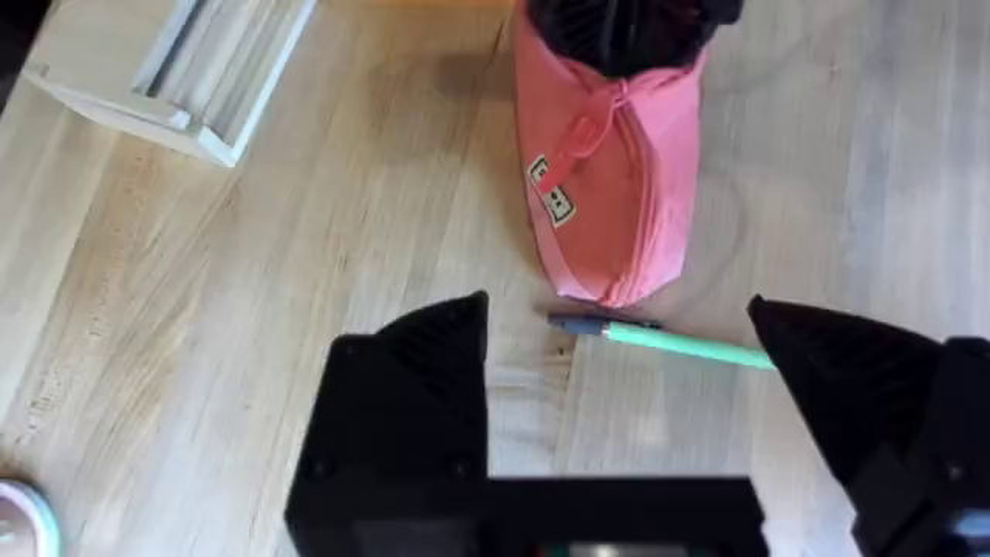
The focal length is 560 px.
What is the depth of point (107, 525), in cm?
31.7
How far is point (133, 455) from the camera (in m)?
0.325
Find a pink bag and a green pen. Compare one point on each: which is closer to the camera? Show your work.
Pink bag: at (607, 130), depth ≈ 27.0 cm
Green pen: at (630, 333), depth ≈ 31.7 cm
Comparison: 27.0 < 31.7
Closer: pink bag
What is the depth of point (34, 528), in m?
0.304
